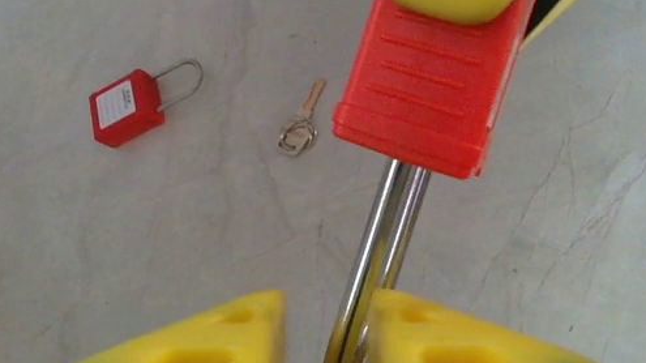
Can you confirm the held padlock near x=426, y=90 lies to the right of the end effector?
Yes.

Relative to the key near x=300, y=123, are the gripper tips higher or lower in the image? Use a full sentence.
In the image, the gripper tips appear lower than the key near x=300, y=123.

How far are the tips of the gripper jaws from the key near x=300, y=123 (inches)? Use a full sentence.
The separation between the fingertips and the key near x=300, y=123 measures 9 inches.

